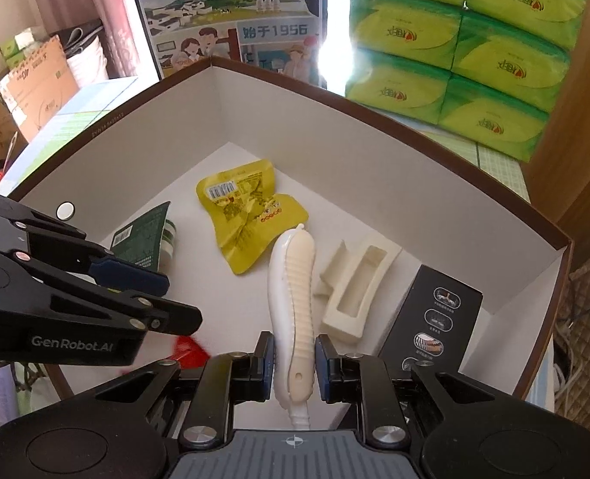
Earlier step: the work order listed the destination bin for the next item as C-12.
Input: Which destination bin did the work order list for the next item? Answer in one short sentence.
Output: The destination bin was C-12.
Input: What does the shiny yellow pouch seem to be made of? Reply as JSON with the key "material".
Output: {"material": "plastic film"}
Input: In terms of depth, which comes first from the camera: the surface at (154,51) or the surface at (73,80)?
Output: the surface at (154,51)
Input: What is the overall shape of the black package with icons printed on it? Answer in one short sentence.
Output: It is a rectangular box.
Input: Say the depth of the surface at (312,30). [millimetres]
Output: 323 mm
Input: Let me know the depth of the black carton near (433,315). [millimetres]
Output: 158 mm
Input: Where along the depth axis is the spot near (230,13), counting from the camera? [millimetres]
Output: 301 mm
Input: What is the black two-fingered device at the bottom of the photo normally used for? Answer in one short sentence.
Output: It is used for gripping and picking up objects.
